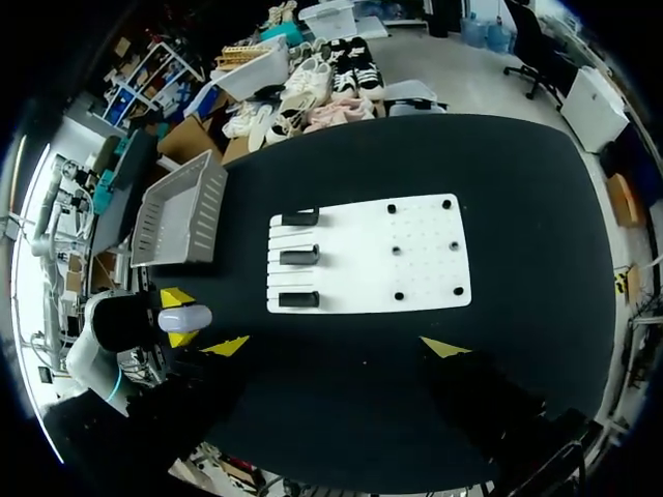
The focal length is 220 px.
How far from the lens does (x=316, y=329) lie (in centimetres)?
30.9

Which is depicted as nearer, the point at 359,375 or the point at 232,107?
the point at 359,375

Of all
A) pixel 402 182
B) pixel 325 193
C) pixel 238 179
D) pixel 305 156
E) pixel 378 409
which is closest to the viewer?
pixel 378 409

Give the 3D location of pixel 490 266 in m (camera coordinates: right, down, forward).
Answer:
(0.215, 0.009, 0.250)

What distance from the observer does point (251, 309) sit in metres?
0.349

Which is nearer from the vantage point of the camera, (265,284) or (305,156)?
(265,284)

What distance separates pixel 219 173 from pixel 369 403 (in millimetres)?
524

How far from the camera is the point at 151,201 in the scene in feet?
1.565

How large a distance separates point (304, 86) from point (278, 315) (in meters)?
0.852

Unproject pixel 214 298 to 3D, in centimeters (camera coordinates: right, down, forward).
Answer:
(-23.9, 7.6, 37.9)

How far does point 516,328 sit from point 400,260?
0.674ft

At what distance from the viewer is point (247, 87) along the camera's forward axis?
2.663 feet

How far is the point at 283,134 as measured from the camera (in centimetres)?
67.5

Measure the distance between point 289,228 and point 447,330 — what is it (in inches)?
11.09

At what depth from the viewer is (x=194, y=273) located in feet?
1.353

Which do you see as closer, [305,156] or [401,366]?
[401,366]

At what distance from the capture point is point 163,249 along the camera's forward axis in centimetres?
48.5

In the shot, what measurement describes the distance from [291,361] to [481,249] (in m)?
0.328

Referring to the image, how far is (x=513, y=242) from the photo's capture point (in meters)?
0.243

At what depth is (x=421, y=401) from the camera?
0.244m

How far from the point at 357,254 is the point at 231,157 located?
0.822 meters

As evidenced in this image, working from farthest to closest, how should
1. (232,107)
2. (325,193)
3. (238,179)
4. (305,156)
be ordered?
(232,107) > (238,179) > (305,156) > (325,193)

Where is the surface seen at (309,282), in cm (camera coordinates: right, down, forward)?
(-4.0, 3.2, 31.8)
